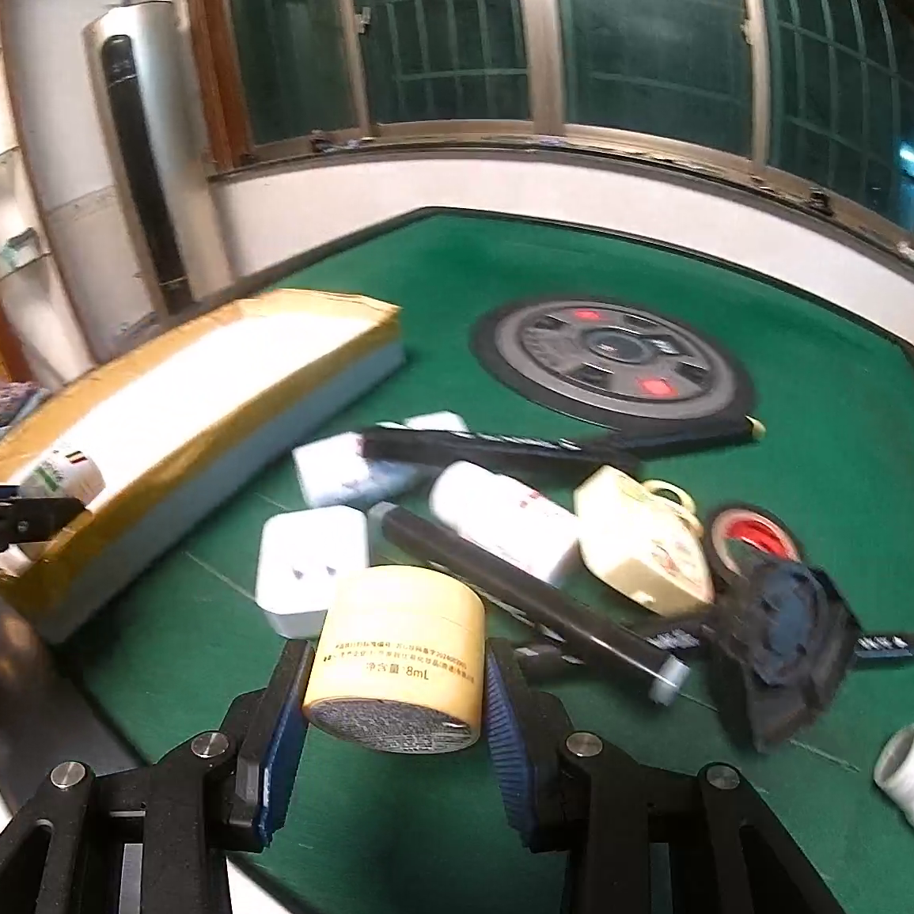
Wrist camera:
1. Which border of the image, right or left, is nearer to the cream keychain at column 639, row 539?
Right.
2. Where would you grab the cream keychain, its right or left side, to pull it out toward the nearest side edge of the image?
Right.
